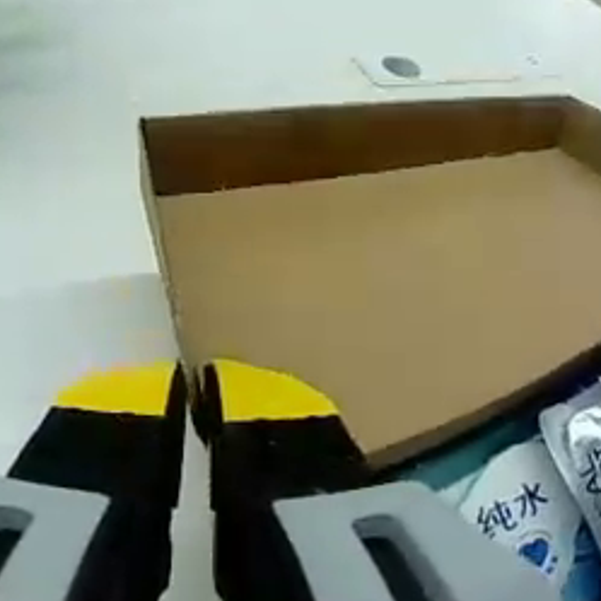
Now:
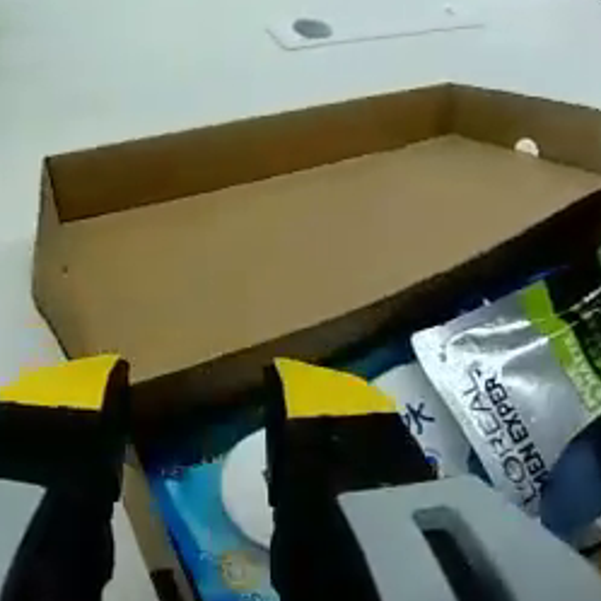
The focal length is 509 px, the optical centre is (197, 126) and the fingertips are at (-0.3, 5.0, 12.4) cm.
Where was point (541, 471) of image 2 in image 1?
out of view
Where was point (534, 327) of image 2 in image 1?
out of view
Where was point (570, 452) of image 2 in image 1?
out of view
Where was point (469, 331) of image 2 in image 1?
[588, 411]
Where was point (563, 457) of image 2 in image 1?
out of view
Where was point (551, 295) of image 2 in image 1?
out of view
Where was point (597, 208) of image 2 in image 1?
out of view
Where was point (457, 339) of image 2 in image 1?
[578, 418]
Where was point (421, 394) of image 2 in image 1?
[538, 474]
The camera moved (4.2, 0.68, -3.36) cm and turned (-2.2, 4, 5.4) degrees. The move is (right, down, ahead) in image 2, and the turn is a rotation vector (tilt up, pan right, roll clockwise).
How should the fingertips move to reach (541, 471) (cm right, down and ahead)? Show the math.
Match in image 1: out of view, so can't triangulate
Estimated depth ≈ 12.8 cm
Right of the camera ≈ 13.3 cm
Down from the camera ≈ 13.3 cm
Offset = (right, down, depth) − fingertips = (13.3, 13.3, 12.8) − (-0.3, 5.0, 12.4) = (13.6, 8.3, 0.4) cm
Would the fingertips close on that exact spot? no
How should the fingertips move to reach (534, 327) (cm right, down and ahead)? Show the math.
Match in image 1: out of view, so can't triangulate
Estimated depth ≈ 18.2 cm
Right of the camera ≈ 15.4 cm
Down from the camera ≈ 9.2 cm
Offset = (right, down, depth) − fingertips = (15.4, 9.2, 18.2) − (-0.3, 5.0, 12.4) = (15.7, 4.2, 5.8) cm
Would the fingertips close on that exact spot? no
